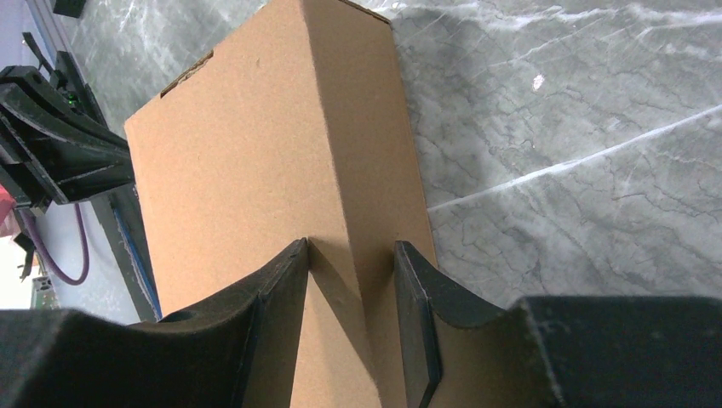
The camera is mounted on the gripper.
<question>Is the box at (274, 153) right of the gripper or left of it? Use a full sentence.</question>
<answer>With respect to the fingers, the box at (274, 153) is located on the left.</answer>
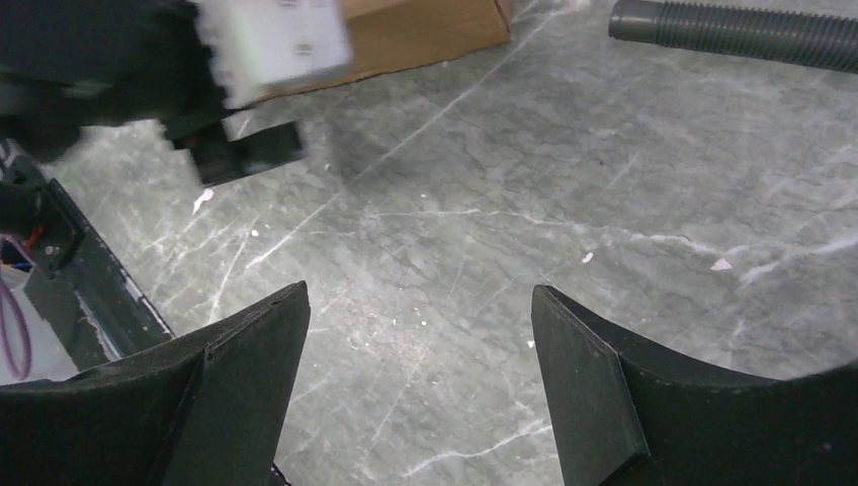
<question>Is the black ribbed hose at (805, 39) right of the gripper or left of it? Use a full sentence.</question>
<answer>With respect to the fingers, the black ribbed hose at (805, 39) is located on the right.</answer>
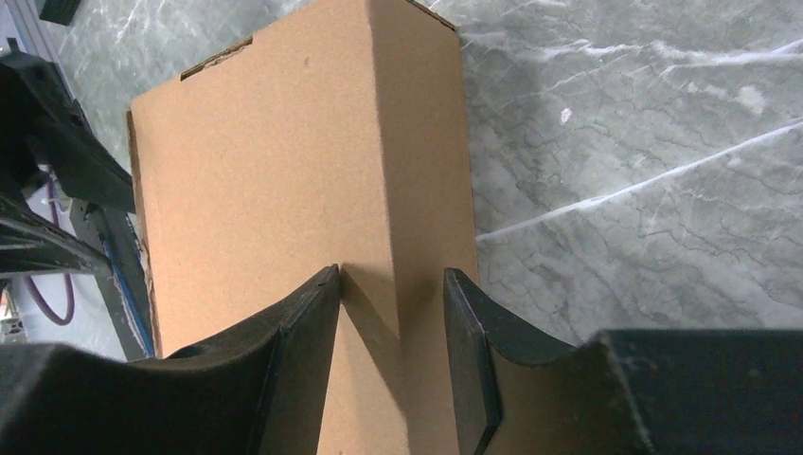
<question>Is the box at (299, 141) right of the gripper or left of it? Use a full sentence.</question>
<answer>With respect to the fingers, the box at (299, 141) is located on the left.</answer>
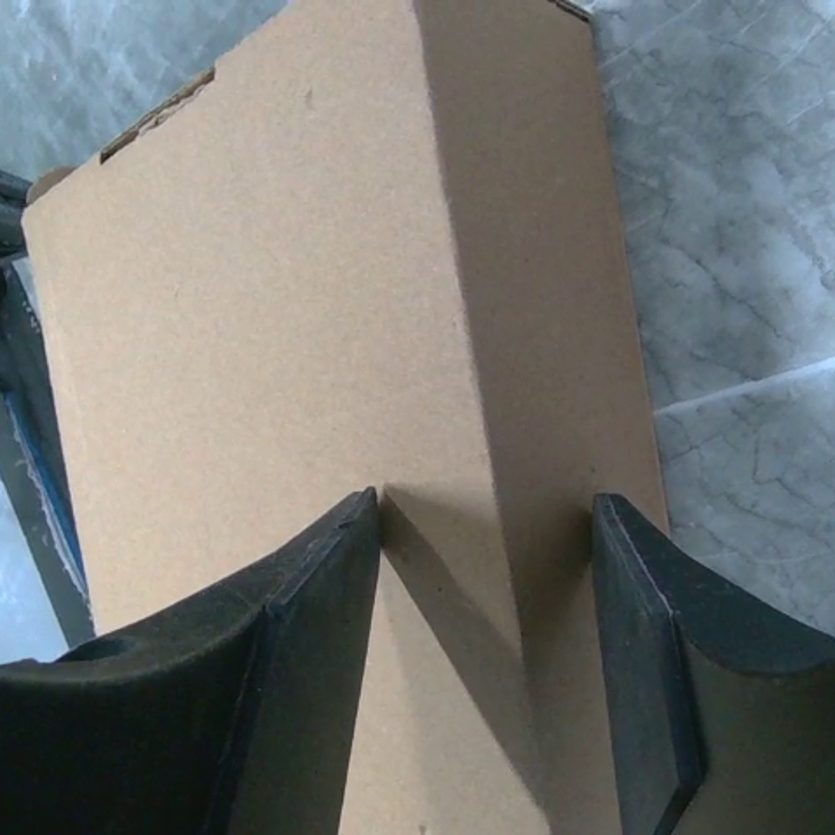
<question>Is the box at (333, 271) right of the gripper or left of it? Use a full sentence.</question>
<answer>With respect to the fingers, the box at (333, 271) is located on the left.</answer>
